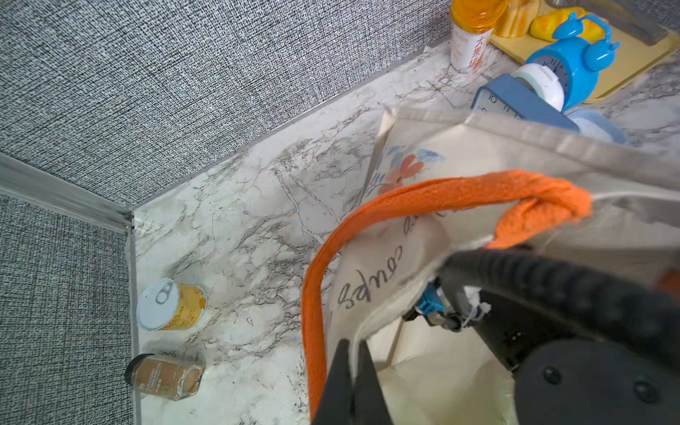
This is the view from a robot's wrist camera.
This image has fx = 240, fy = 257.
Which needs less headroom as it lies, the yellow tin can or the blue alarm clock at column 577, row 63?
It's the yellow tin can.
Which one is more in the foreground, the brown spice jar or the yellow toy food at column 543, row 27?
The brown spice jar, by the look of it.
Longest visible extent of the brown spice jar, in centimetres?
My estimate is 11.3 centimetres.
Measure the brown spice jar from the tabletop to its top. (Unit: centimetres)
It stands 4.5 centimetres high.
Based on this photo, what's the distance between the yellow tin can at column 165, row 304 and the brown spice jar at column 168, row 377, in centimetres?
Around 9.8 centimetres.
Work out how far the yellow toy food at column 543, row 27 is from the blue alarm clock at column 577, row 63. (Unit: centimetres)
It comes to 20.4 centimetres.
